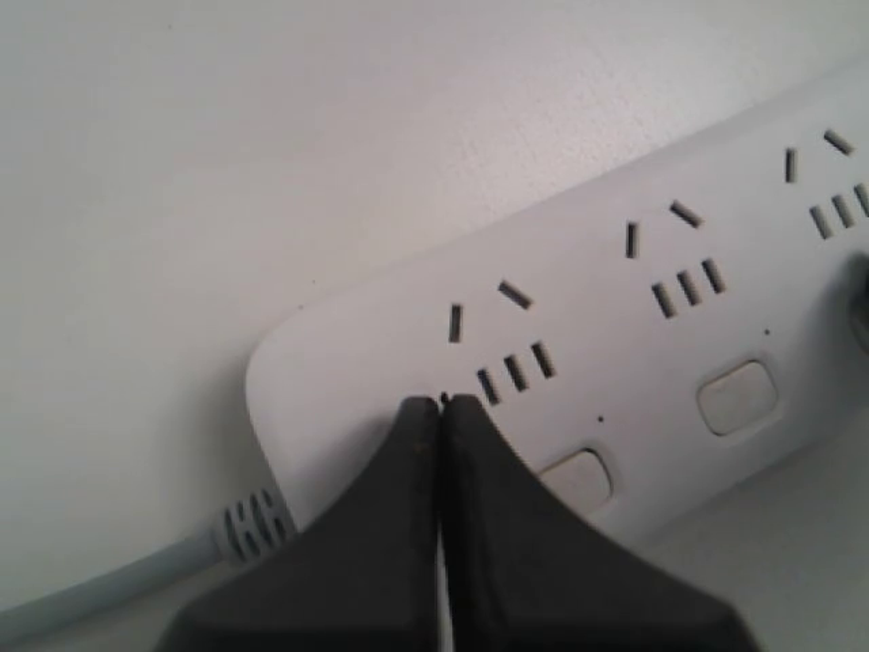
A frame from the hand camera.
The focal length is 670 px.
**Question:** does the gripper's pointing line pass within 5 cm of the strip at (x=368, y=341)
1. No
2. Yes
**Answer:** 2

**Question:** How far away from the viewer does the strip at (x=368, y=341) sit?
1. 13.1 cm
2. 23.6 cm
**Answer:** 1

